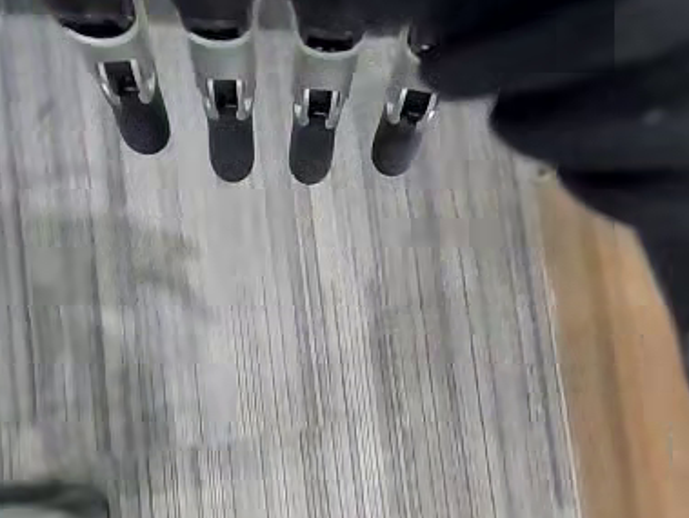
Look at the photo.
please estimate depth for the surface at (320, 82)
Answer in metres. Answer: 0.154 metres.
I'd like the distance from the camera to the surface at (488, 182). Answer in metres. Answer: 0.802 metres.
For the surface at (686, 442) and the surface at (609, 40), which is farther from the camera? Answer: The surface at (686, 442).
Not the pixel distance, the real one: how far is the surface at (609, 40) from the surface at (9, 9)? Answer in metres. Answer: 0.732 metres.
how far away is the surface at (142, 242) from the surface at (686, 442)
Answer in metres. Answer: 0.613 metres.
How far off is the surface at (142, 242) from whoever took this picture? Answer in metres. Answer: 0.618 metres.
